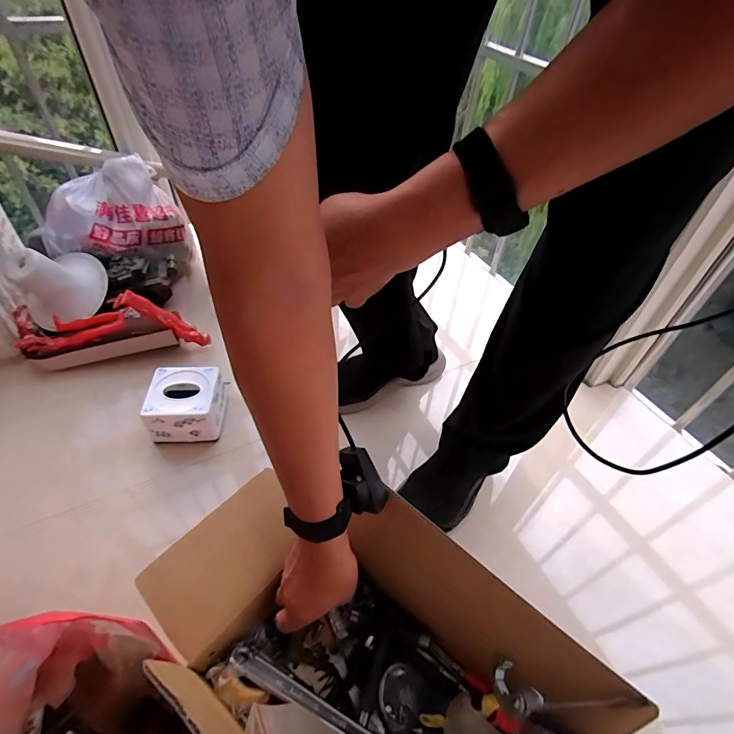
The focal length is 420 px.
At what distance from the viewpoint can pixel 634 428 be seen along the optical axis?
0.939 meters

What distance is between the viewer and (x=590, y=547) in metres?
1.156

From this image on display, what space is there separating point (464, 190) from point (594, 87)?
3.32 inches

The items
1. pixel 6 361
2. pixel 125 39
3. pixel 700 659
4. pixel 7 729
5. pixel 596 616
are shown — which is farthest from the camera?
pixel 596 616

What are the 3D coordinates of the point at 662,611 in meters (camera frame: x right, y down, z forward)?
(0.724, 0.602, 1.006)

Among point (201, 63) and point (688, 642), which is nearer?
point (201, 63)

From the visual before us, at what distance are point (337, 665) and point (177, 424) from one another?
41.6 cm

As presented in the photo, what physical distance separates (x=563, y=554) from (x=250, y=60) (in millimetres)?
1443

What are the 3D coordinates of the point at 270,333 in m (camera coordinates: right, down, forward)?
(-0.065, -0.022, 0.283)

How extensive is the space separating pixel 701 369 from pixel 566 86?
747 millimetres

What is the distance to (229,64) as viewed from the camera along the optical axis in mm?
172

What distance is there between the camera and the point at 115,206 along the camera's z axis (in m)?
0.874

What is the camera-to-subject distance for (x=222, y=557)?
47.4 centimetres

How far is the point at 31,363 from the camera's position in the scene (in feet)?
2.569

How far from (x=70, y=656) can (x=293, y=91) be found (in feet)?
2.092

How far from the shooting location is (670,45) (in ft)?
0.705

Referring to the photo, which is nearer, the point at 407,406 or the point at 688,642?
the point at 407,406

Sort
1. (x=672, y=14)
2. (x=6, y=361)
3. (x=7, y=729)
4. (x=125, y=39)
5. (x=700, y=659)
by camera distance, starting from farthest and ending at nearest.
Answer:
(x=700, y=659)
(x=6, y=361)
(x=7, y=729)
(x=672, y=14)
(x=125, y=39)

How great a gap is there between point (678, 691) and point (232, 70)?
146.6 cm

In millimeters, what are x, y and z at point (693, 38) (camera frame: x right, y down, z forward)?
(159, -159, 209)

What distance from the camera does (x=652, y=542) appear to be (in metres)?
0.982

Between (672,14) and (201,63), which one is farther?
(672,14)

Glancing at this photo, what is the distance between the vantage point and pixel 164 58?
0.552ft
